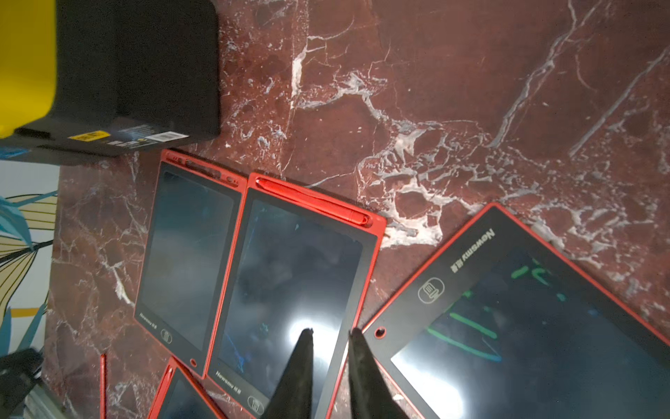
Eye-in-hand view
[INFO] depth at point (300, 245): 219 mm.
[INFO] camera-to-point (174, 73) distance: 210 mm.
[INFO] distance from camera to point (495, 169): 161 mm.
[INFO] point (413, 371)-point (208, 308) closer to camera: Point (413, 371).
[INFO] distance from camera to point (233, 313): 252 mm.
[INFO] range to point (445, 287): 170 mm.
